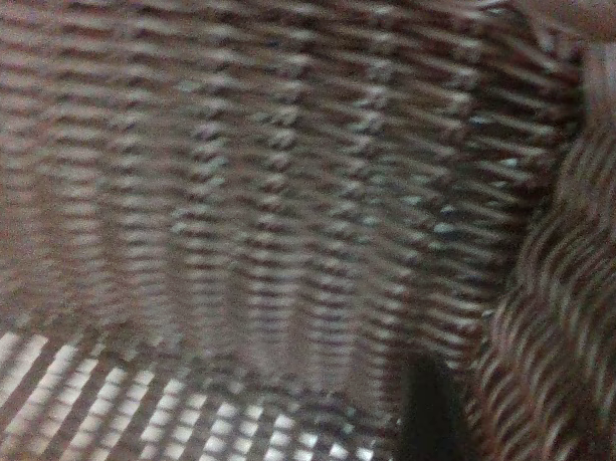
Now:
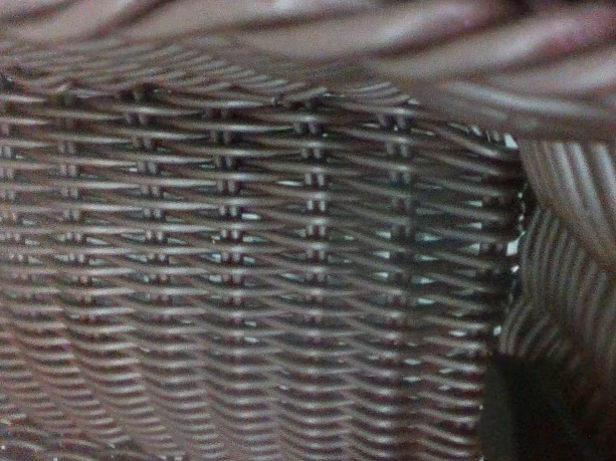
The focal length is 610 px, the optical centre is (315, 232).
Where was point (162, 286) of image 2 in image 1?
[122, 39]
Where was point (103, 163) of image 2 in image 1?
out of view
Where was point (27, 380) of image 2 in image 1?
out of view
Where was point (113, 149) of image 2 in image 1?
out of view
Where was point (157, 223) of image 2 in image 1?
out of view
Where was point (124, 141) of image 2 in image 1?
out of view
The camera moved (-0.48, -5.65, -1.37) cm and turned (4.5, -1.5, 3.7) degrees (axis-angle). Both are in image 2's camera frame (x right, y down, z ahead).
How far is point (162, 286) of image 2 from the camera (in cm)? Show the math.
Match in image 1: (122, 39)
Lens distortion: small
Without the rotation = (122, 39) rotated by (-4.5, 1.5, -3.7) degrees = (133, 104)
Parallax in y = 104 - 286 = -182 px
Pixels from centre = 104 - 232 = -128 px
Depth = (focal length · move down - pixels from centre · move ahead) / parallax = (610 · (-5.65) - (-128) · (-1.37)) / (-182) = (-3446.5 - 175.36) / (-182) = -3621.86 / (-182) = 19.9 cm
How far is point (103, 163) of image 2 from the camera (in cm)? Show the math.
Match in image 1: out of view, so can't triangulate
Depth by eye ≈ 19.0 cm
